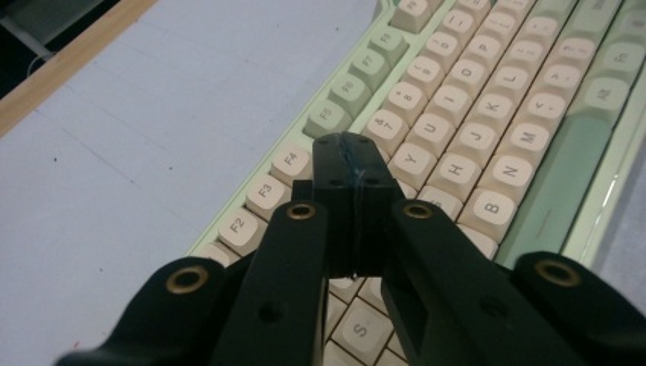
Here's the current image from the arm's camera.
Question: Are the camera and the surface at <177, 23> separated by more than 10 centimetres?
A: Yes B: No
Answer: A

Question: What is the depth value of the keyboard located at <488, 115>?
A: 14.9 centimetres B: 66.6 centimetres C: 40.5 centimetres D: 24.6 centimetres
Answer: A

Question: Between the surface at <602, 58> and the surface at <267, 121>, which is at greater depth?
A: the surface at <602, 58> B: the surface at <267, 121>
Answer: B

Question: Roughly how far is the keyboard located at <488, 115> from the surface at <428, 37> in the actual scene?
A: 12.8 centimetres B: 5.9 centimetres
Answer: B

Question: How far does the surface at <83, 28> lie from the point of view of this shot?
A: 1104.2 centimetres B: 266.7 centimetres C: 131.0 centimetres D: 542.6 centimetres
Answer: C

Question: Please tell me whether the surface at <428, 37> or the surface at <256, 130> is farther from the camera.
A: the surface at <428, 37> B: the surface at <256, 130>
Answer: B

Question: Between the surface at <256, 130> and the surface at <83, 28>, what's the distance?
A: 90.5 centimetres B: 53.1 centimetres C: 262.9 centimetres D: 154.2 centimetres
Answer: D

